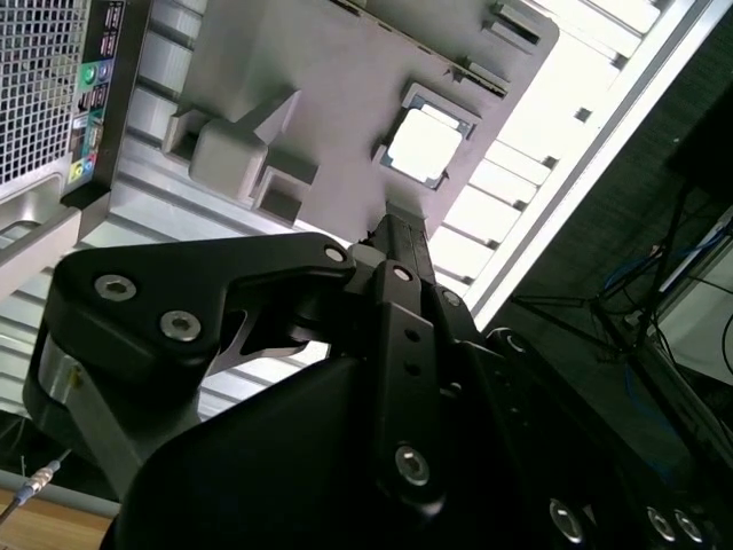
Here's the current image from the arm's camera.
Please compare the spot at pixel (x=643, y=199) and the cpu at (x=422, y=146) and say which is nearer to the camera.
The cpu at (x=422, y=146).
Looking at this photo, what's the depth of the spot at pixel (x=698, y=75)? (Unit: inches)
Approx. 42.0 in.
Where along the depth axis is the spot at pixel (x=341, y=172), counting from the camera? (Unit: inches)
Approx. 13.7 in.
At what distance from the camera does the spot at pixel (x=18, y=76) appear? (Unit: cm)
Approx. 22.5 cm.
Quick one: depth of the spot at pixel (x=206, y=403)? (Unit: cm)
Approx. 48.7 cm.
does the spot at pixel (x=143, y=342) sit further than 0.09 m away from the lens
No.
